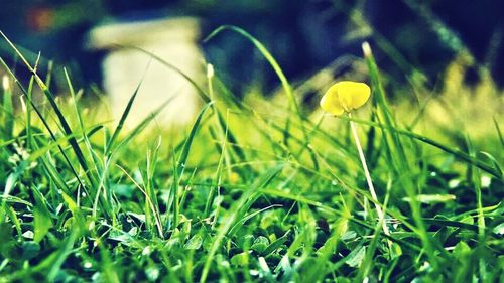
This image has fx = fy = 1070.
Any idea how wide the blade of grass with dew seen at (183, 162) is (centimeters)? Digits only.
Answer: 0.4
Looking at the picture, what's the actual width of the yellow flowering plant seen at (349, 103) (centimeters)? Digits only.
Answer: 1.6
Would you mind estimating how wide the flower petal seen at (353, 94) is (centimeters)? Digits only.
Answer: 1.3
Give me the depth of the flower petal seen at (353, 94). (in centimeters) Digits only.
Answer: 40.4
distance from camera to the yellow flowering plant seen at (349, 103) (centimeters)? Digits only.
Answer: 40.7
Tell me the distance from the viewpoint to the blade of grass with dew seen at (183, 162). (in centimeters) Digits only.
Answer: 42.8
